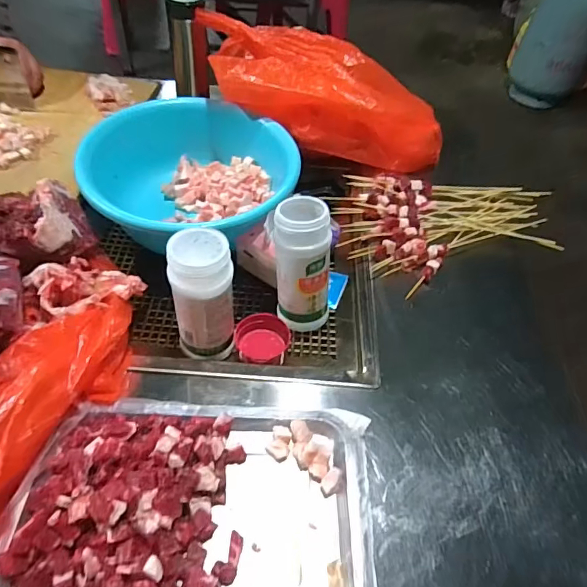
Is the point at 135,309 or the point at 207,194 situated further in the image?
the point at 207,194

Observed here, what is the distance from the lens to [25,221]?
505mm

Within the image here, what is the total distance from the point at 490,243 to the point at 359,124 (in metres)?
0.266

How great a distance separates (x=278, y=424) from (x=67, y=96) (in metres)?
0.705

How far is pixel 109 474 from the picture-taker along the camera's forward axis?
1.240 feet

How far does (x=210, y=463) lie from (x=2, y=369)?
213 mm

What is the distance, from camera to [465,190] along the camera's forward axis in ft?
2.362

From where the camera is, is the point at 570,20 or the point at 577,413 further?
the point at 570,20

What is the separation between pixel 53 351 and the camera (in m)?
0.415

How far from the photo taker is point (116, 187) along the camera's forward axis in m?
0.630

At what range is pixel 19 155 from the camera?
2.210 feet

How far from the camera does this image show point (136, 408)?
0.448m

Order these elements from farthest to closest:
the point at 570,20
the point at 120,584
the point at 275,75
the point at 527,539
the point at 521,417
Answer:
the point at 570,20
the point at 275,75
the point at 521,417
the point at 527,539
the point at 120,584

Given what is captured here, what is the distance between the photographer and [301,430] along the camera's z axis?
1.458 ft

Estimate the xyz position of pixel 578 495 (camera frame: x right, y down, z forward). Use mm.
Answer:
(282, 200, 440)

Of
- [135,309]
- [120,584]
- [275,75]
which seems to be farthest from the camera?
[275,75]

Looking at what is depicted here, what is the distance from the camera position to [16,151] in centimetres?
67.1

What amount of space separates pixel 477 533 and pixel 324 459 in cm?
15.4

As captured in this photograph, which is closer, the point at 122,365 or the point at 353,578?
the point at 353,578

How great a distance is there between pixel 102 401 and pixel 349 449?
254 mm

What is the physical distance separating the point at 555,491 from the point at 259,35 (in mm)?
720

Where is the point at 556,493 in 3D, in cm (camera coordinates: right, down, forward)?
(26.1, 19.9, 44.1)

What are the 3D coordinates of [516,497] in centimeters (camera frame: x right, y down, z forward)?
(21.8, 20.0, 43.5)
